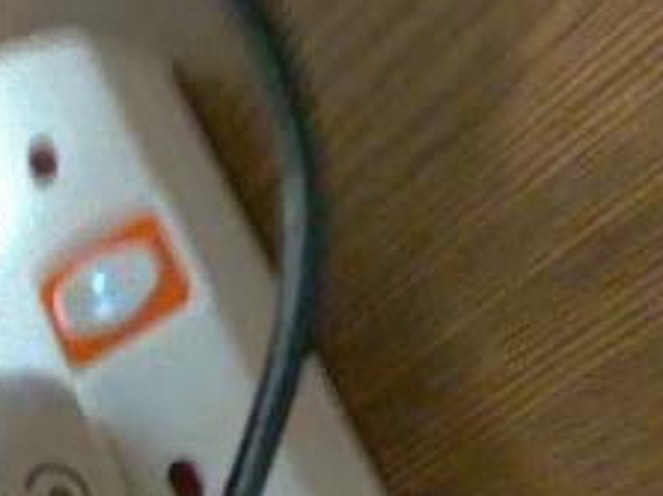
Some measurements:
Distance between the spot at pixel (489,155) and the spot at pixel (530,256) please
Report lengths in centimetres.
1.6 centimetres
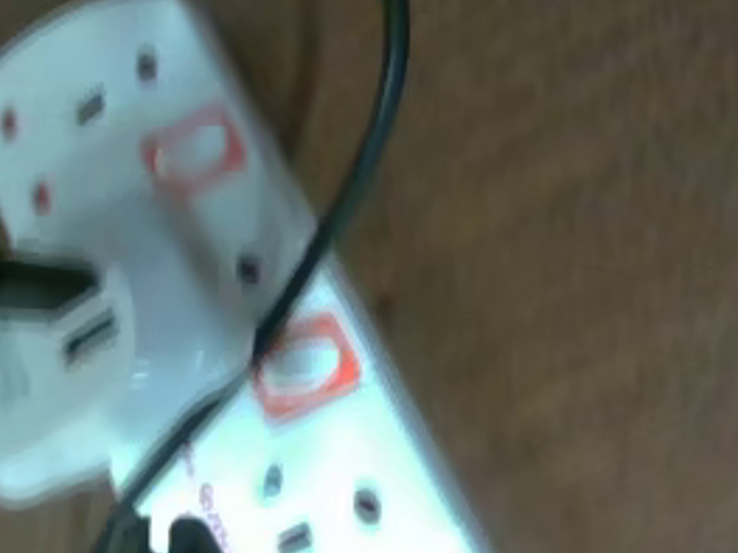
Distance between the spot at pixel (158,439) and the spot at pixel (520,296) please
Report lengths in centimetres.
8.4 centimetres
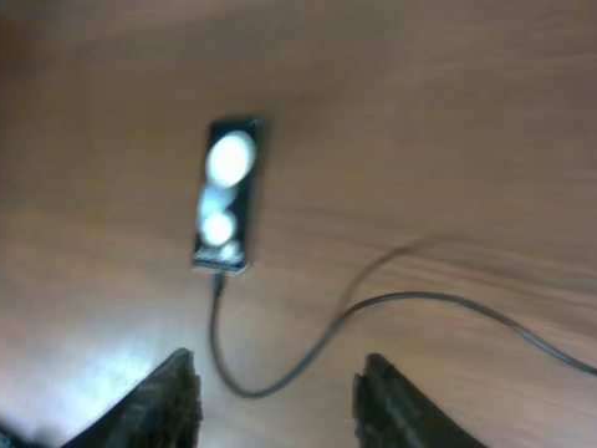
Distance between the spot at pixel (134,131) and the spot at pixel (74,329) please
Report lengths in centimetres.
27.7 centimetres
